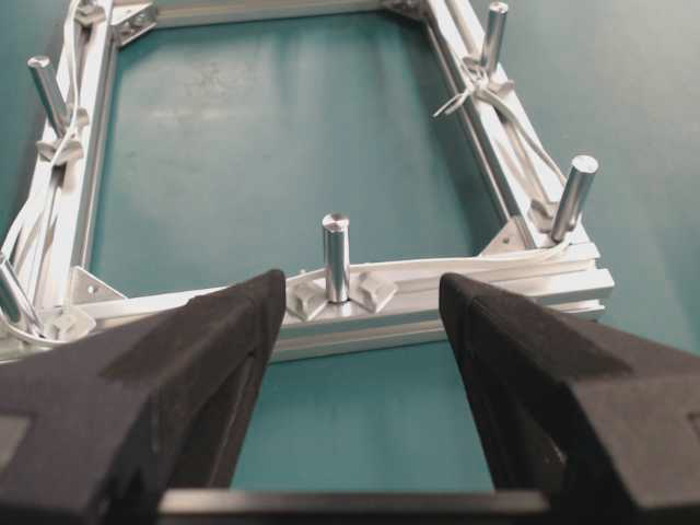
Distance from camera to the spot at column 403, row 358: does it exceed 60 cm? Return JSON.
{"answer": false}

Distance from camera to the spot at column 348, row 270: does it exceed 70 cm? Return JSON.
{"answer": false}

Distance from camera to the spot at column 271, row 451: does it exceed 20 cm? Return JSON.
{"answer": true}

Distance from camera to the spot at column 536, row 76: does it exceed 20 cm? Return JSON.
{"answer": true}

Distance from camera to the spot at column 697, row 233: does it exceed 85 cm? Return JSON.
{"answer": false}

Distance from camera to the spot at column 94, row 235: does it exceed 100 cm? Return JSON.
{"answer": false}

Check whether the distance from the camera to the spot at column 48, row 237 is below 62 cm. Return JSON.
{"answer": true}

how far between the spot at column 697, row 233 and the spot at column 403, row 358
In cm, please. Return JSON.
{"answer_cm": 20.2}

